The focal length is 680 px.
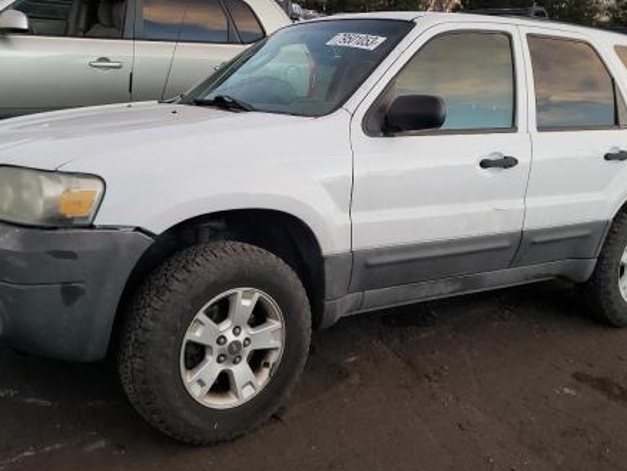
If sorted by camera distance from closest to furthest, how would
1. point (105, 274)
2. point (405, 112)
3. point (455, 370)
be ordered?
point (105, 274) < point (405, 112) < point (455, 370)

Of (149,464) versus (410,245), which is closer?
(149,464)

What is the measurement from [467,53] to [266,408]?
1.97 m

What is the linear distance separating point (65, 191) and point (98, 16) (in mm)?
3978

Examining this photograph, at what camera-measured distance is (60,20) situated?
565 cm

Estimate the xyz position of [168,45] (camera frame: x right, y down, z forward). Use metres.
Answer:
(-1.29, -1.69, 6.03)

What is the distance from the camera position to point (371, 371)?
3.38 m

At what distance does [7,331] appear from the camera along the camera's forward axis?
2.40 metres

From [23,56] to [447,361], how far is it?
4077 millimetres

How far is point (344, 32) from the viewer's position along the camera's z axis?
346 cm

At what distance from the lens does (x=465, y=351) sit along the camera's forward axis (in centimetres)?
370

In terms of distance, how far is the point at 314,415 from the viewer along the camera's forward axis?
9.70 feet

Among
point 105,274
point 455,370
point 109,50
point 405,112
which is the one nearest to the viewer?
point 105,274

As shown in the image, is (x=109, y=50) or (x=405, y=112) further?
(x=109, y=50)

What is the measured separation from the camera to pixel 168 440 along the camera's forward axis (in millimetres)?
2691

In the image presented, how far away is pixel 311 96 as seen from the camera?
3.12 meters

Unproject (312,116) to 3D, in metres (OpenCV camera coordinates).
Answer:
(0.00, -0.51, 2.93)

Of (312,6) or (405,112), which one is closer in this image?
(405,112)

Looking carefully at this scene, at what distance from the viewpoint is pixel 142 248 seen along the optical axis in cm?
242

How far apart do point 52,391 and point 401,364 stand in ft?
5.42

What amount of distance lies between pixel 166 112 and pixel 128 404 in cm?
132

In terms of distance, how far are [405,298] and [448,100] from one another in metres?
0.98

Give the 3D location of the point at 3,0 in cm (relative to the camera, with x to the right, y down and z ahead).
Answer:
(-245, -186, 537)
